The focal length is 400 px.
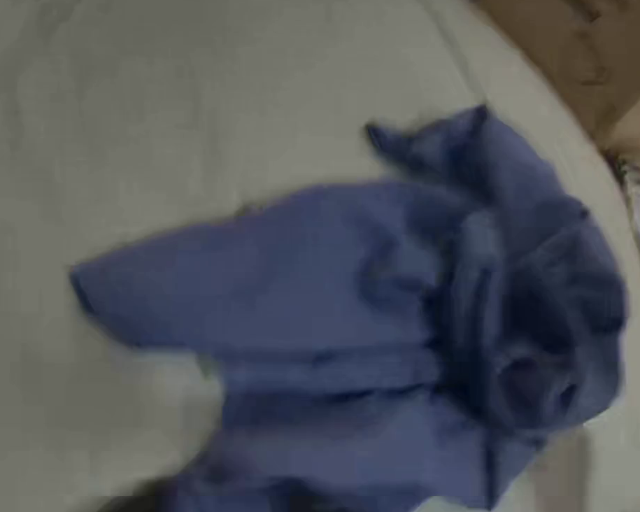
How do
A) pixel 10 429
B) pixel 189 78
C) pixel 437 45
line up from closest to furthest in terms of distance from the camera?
pixel 10 429 → pixel 189 78 → pixel 437 45

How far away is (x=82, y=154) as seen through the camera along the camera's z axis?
0.636ft

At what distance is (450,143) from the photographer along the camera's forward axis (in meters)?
0.326

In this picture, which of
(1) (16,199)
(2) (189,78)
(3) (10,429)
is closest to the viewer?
(3) (10,429)

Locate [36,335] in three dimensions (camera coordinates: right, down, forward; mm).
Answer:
(-119, 31, 136)

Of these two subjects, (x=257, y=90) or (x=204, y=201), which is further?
(x=257, y=90)

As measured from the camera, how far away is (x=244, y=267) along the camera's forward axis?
0.193 metres

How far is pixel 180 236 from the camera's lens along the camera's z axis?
0.614ft

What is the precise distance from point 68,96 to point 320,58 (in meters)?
0.226

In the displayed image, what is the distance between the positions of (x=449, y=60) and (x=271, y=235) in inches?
17.46

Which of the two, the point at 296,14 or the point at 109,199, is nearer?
the point at 109,199

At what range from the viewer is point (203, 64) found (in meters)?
0.281

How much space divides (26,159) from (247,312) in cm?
15.3

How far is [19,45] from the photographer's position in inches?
8.90

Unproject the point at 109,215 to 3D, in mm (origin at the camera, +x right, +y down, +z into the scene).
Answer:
(-104, -23, 181)

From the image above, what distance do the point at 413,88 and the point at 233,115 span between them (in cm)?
22.3

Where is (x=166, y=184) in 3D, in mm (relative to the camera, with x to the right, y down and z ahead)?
(-82, -41, 205)

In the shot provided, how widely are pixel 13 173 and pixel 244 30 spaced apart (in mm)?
252

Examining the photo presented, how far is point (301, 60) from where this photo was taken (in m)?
0.336

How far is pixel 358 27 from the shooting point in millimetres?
436

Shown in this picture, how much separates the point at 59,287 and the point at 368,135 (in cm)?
24.5

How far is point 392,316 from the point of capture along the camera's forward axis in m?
0.227

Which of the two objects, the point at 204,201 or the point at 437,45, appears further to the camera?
the point at 437,45
